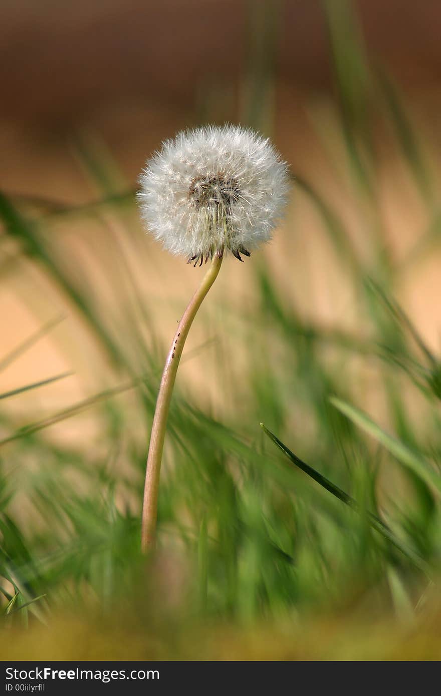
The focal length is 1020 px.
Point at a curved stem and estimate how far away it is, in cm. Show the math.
Pixel: (166, 406)
Opposite edges: (143, 550), (218, 251)
Apparent size = sqrt((218 - 143)**2 + (550 - 251)**2) = 308 px
True size ~ 8.2 cm
Depth = focal length * true size / apparent size = 1020 * 8.2 / 308 = 27.2 cm
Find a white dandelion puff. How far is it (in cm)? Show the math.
Pixel: (213, 192)
Opposite edges: (141, 212), (287, 169)
Apparent size = sqrt((287 - 141)**2 + (212 - 169)**2) = 152 px
True size ~ 4.4 cm
Depth = focal length * true size / apparent size = 1020 * 4.4 / 152 = 29.5 cm
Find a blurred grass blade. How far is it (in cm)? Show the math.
Pixel: (348, 501)
Opposite edges: (260, 426), (429, 569)
Apparent size = sqrt((429 - 260)**2 + (569 - 426)**2) = 221 px
True size ~ 5.9 cm
Depth = focal length * true size / apparent size = 1020 * 5.9 / 221 = 27.2 cm
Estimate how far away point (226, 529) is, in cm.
32.8
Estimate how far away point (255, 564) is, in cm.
29.0
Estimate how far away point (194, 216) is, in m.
0.293
